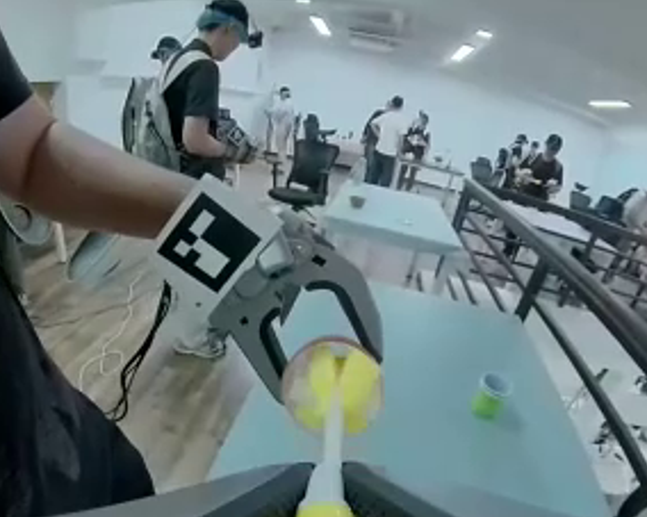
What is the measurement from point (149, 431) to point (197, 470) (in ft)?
1.017

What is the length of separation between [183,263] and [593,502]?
88.5 cm

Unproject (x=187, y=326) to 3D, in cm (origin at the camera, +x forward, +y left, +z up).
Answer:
(207.1, 86.6, -42.4)

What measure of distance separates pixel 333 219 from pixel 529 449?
1.532 m

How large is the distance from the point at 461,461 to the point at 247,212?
66.8cm

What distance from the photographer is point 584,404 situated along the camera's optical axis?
3338 mm

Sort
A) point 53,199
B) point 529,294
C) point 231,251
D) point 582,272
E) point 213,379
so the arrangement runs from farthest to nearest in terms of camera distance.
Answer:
1. point 213,379
2. point 529,294
3. point 582,272
4. point 53,199
5. point 231,251

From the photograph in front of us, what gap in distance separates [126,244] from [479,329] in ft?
10.144

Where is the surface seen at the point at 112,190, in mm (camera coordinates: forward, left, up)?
(316, 211, 73)

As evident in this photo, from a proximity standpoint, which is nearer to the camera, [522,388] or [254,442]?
[254,442]

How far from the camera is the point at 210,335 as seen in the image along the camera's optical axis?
2.023 m

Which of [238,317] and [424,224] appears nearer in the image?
[238,317]

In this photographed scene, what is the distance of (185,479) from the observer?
1174 mm

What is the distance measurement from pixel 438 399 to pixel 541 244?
0.937 m

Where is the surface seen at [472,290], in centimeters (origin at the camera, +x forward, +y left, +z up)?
(226.4, -103.6, -20.8)

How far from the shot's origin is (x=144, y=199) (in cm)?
32.2

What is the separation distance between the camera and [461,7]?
227.3 centimetres

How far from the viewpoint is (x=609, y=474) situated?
2.984 meters

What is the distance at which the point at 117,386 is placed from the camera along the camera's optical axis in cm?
155.3

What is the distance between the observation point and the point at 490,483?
1.811ft

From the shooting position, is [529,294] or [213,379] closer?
[529,294]

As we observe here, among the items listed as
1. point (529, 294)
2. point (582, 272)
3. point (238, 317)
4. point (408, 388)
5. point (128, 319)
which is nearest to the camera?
point (238, 317)

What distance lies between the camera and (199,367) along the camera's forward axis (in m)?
1.773
